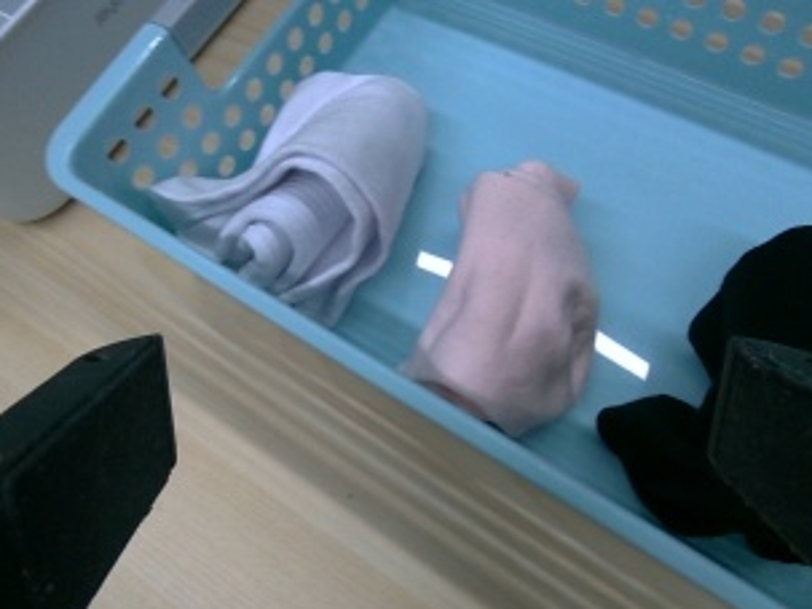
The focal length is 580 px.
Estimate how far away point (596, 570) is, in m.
0.201
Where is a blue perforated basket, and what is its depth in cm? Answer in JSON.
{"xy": [743, 119], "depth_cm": 24.7}
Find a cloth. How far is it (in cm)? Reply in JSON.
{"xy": [502, 350], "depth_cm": 17.5}
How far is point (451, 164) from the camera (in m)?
0.260
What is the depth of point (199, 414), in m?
0.238
